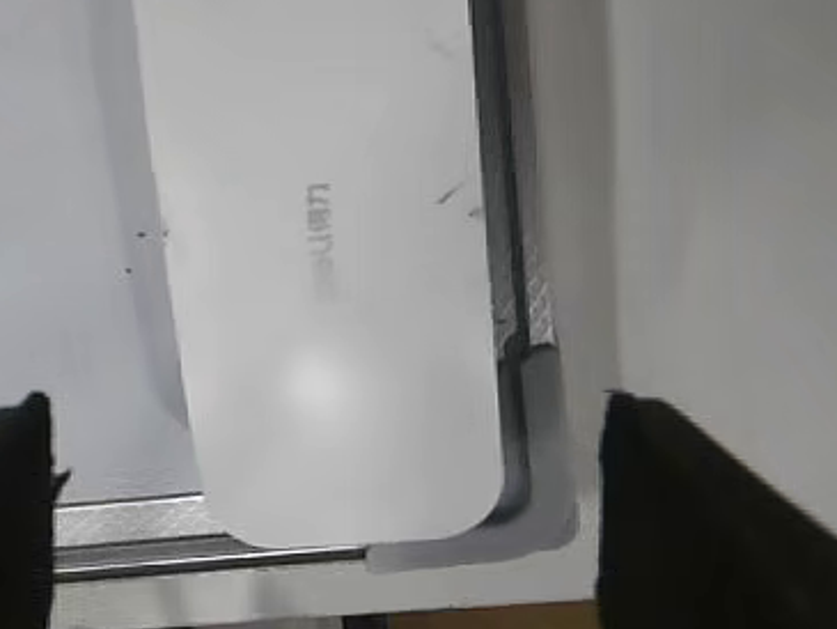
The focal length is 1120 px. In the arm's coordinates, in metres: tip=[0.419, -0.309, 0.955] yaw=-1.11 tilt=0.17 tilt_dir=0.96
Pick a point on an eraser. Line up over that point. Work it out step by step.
Eraser: pixel (315, 200)
Spot straight below the gripper: (351, 239)
Error right in the image ≈ -0.007 m
Error up in the image ≈ 0.007 m
Image right, in the arm's axes = (cos(yaw), sin(yaw)) = (cos(-1.11), sin(-1.11)) = (0.445, -0.896)
Image up, in the arm's axes = (-sin(yaw), cos(yaw)) = (0.896, 0.445)
Move = error right · image right + error up · image up = -0.007 · (0.445, -0.896) + 0.007 · (0.896, 0.445) = (0.003, 0.009) m
Goal = tip + move = (0.419, -0.309) + (0.003, 0.009) = (0.422, -0.300) m
Distance to move = √(0.003² + 0.009²) = 0.009 m
Lined up already (within 0.02 m)? 0.009 < 0.02, so yes
